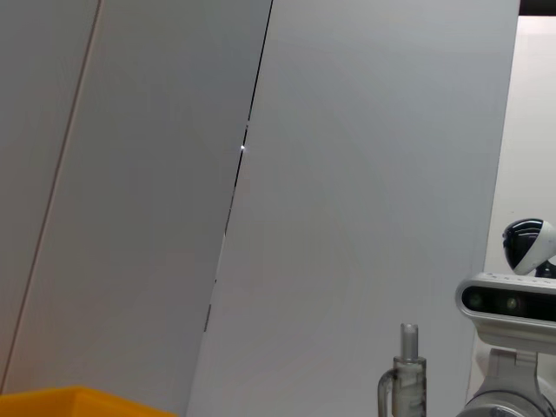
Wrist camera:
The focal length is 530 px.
nearer the camera? the surface at column 109, row 287 or the surface at column 436, row 240
Return JSON. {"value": "surface at column 109, row 287"}
which one is more distant the surface at column 54, row 291 or the surface at column 297, row 209
Return JSON. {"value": "surface at column 297, row 209"}
What distance is the surface at column 238, row 44 from the camera at, in mm? Return JSON. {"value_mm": 820}
